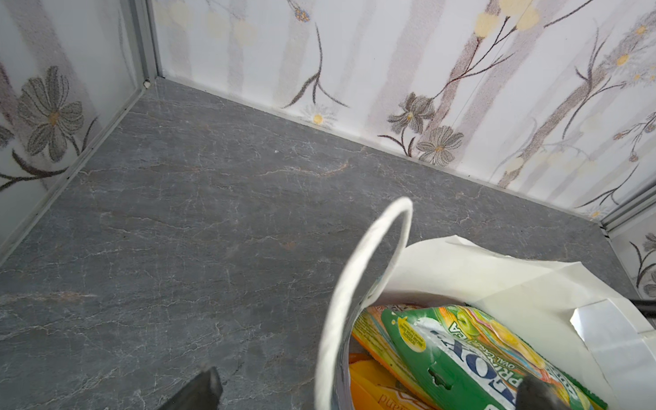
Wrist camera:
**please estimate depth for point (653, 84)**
Approximately 20.9 in.

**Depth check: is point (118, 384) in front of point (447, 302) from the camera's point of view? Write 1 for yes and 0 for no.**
0

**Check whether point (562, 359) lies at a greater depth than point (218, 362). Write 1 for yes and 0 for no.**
0

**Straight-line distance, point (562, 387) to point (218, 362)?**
Roughly 13.1 in.

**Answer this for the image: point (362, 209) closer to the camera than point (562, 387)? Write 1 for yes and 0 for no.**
0

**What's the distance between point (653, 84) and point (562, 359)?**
Around 25.7 in, point to point.

